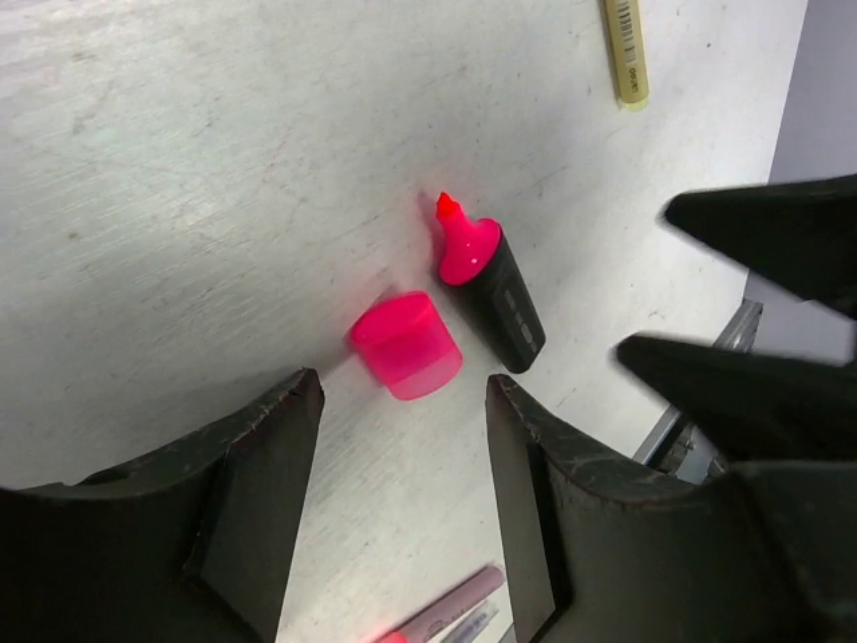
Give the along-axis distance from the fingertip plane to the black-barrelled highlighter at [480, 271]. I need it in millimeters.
39
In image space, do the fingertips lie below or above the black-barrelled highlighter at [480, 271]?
below
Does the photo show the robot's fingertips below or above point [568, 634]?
above
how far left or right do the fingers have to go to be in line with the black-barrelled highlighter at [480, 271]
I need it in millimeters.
25 to the right
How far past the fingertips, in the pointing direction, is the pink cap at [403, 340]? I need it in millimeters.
15
